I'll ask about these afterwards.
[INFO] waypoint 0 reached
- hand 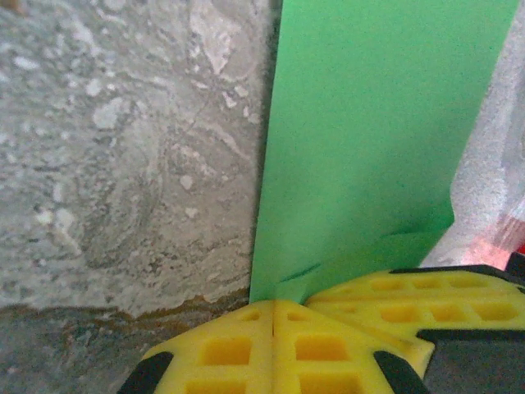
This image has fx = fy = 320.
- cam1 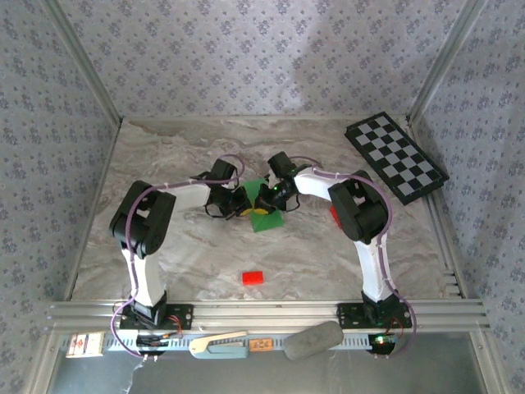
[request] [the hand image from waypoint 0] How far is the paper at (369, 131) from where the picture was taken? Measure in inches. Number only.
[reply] 3.4
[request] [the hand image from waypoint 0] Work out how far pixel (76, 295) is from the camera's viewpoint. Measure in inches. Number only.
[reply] 2.3
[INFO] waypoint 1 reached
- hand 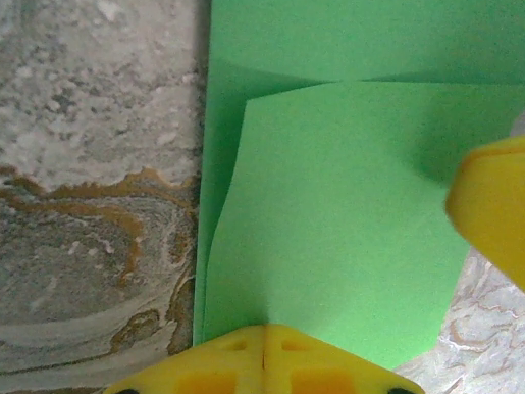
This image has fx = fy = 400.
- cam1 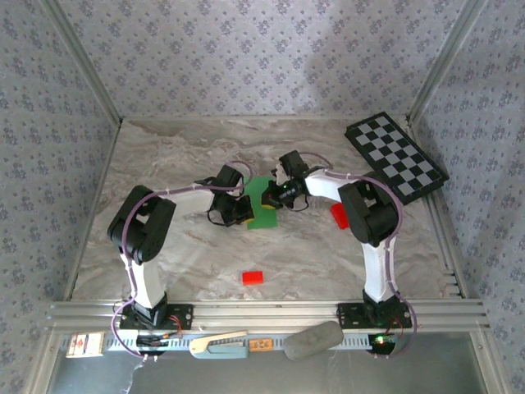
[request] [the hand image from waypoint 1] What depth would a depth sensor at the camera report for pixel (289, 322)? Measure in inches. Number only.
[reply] 3.7
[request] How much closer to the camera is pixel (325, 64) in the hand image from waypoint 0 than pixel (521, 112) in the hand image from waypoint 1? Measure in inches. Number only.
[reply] 1.7
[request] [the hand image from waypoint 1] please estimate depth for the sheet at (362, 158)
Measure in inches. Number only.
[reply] 3.3
